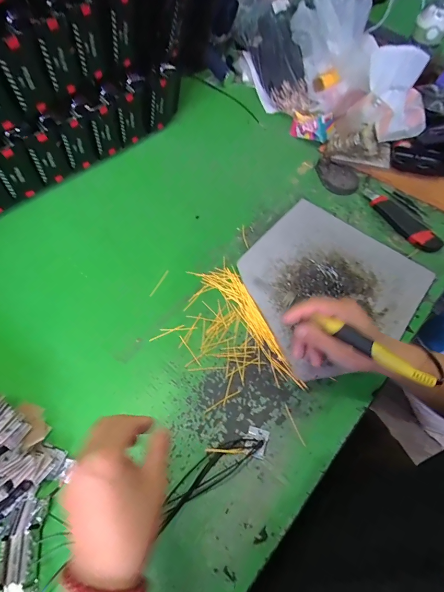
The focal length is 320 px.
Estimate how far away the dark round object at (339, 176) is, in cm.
61.4
